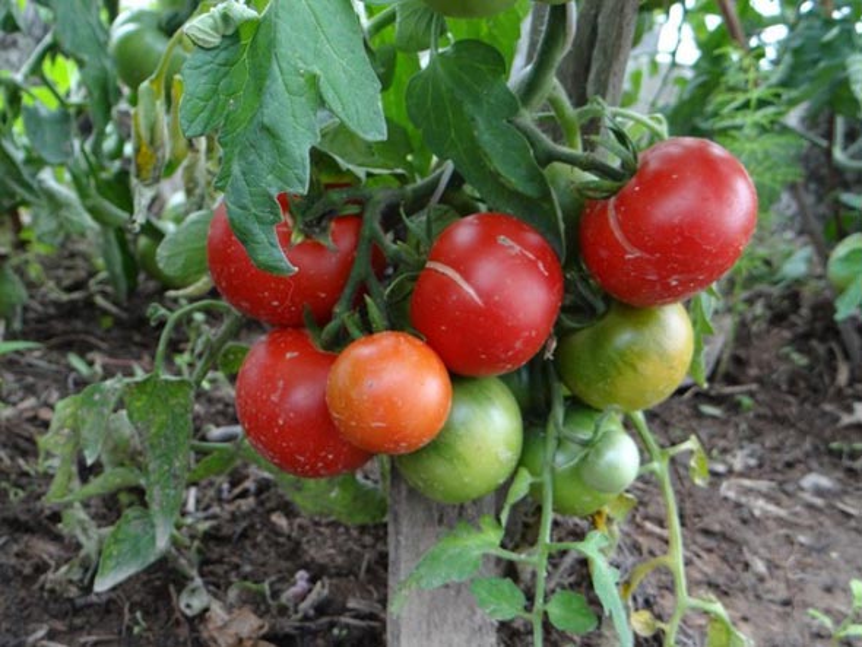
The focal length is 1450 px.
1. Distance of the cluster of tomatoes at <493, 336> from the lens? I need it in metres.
Its depth is about 0.522 metres.
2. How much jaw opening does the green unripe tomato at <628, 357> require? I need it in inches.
I'd estimate 2.2 inches.
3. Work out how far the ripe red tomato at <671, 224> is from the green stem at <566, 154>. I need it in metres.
0.057 metres or so.
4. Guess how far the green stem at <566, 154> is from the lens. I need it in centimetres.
Somewhere near 55.1 centimetres.
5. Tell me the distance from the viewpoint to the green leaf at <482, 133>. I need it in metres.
0.532 metres.
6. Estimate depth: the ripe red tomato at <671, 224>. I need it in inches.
About 20.3 inches.
